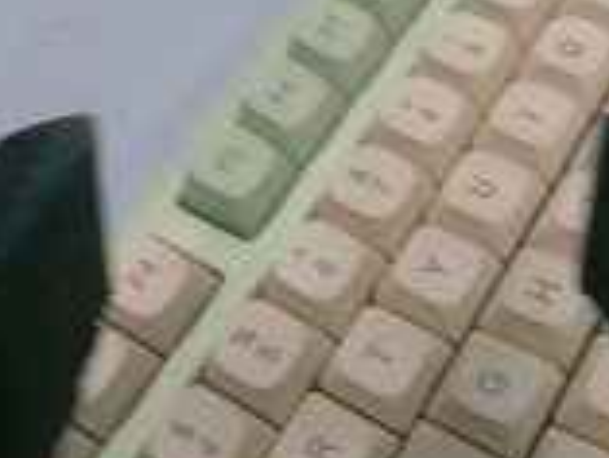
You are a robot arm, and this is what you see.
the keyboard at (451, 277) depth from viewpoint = 150 millimetres.
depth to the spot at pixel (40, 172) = 91 millimetres.
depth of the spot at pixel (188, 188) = 169 millimetres.
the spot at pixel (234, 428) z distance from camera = 141 millimetres.
